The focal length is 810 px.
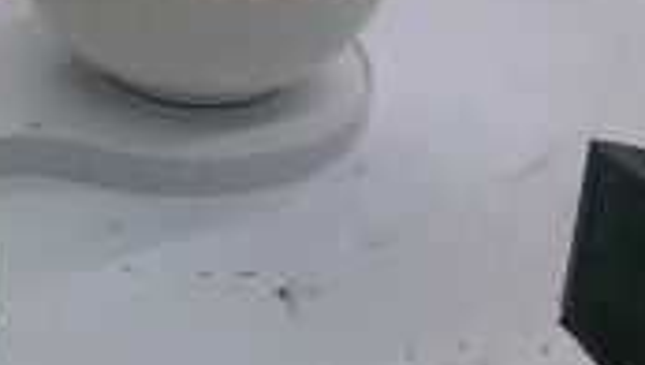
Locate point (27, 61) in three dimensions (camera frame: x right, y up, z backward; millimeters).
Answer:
(-112, 46, -295)

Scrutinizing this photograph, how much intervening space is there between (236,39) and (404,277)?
0.090 metres

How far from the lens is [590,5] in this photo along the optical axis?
486 millimetres

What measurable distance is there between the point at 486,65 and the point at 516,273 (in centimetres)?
15.2

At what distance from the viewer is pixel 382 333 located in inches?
9.28

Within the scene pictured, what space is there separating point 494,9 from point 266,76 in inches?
8.91

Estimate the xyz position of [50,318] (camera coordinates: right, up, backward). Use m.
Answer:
(-0.074, -0.037, -0.214)

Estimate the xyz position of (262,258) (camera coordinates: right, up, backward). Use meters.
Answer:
(-0.019, -0.024, -0.252)

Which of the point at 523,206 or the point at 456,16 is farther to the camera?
the point at 456,16

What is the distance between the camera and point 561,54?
422 millimetres

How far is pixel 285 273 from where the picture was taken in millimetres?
248

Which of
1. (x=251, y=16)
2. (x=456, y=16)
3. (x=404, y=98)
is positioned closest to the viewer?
(x=251, y=16)

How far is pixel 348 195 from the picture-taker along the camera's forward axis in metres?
0.288

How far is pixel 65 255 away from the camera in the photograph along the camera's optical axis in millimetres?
234

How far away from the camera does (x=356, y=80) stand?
0.332 m

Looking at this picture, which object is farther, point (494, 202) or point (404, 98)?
point (404, 98)

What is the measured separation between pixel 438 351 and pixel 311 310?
0.037m

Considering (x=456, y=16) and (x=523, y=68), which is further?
(x=456, y=16)

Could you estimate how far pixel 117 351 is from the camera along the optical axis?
0.209 m

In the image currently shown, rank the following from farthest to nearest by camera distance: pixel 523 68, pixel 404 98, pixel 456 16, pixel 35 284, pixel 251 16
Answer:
pixel 456 16, pixel 523 68, pixel 404 98, pixel 251 16, pixel 35 284

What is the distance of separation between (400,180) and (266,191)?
0.052 m

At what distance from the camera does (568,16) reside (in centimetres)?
46.6
